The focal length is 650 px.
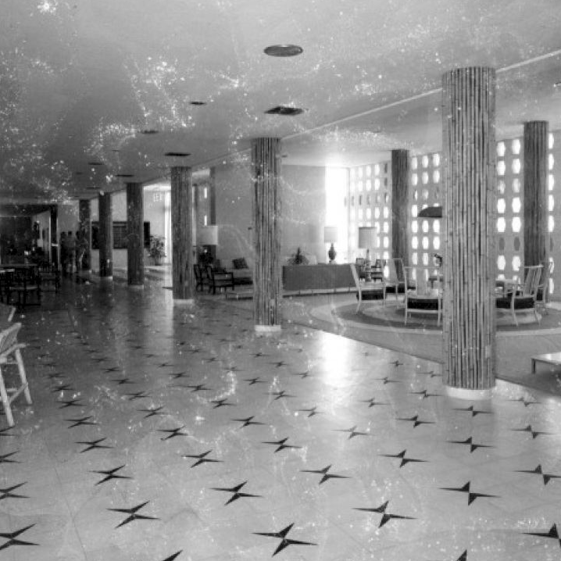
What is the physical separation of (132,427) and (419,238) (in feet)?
45.2

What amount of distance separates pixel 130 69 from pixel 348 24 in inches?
91.7

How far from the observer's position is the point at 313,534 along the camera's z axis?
3.43 meters

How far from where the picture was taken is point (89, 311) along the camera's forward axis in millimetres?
13462

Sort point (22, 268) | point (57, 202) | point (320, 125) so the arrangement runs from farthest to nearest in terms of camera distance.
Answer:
point (57, 202) → point (22, 268) → point (320, 125)

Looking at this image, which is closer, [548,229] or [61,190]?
[548,229]

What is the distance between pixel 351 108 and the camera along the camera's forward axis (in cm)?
864

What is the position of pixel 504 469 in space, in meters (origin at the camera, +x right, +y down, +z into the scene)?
(1.49, 1.26, 4.37)

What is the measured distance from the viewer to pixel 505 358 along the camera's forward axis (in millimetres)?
8074

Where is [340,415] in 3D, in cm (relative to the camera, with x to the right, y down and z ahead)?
(52, 118, 569)

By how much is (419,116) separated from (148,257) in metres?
20.9

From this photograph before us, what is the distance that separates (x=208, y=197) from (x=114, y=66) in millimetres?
15104

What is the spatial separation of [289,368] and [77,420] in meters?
2.83

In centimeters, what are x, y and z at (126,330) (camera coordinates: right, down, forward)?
(-255, 83, 1071)

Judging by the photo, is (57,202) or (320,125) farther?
(57,202)

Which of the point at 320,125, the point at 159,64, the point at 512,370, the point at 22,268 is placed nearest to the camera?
the point at 159,64

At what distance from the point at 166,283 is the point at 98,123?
1175 centimetres

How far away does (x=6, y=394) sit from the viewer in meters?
5.44

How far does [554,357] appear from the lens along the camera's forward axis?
7074 millimetres

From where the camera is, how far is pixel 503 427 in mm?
5319

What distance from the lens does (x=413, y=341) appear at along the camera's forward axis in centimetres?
950

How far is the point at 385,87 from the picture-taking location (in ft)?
24.3

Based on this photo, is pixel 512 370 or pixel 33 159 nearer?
pixel 512 370
